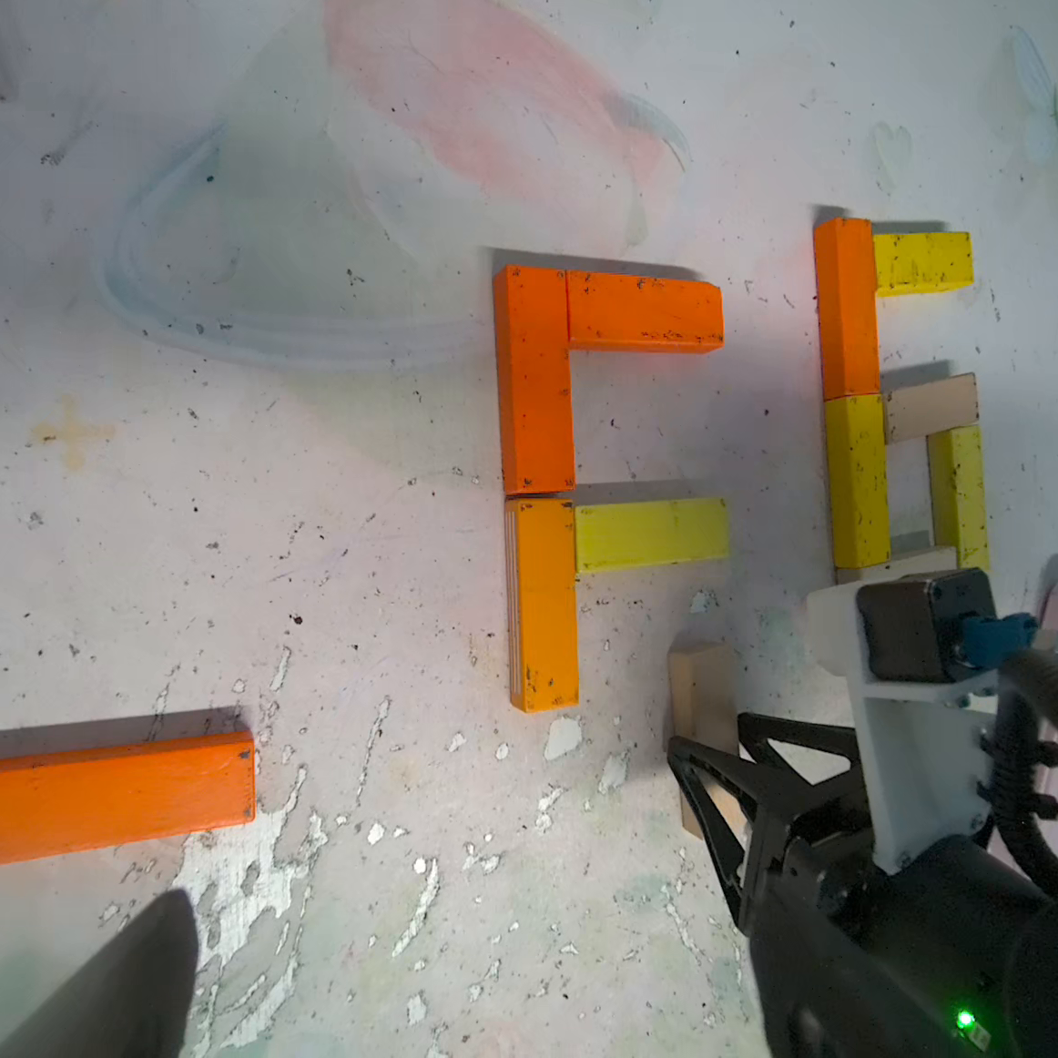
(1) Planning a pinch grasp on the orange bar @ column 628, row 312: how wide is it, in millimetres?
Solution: 32
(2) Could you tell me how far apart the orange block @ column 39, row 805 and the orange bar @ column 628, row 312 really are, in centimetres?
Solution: 28.6
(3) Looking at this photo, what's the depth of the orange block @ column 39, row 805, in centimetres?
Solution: 19.8
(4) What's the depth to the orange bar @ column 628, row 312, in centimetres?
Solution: 27.7
